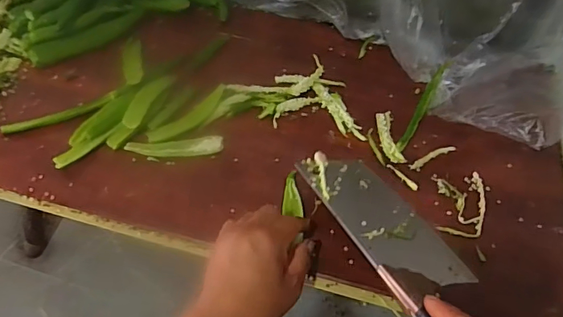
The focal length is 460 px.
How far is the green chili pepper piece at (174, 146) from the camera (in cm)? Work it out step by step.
Edge pixels: (124, 149), (223, 141)
True size ≈ 10.7 cm
Size in pixels = √((223 - 124)² + (149 - 141)²) = 99 px
Depth = focal length × true size / size in pixels = 460 × 10.7 / 99 = 49.7 cm
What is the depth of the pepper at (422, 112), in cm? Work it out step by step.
Edge pixels: (445, 62), (400, 151)
True size ≈ 12.2 cm
Size in pixels = √((445 - 400)² + (151 - 62)²) = 100 px
Depth = focal length × true size / size in pixels = 460 × 12.2 / 100 = 56.1 cm
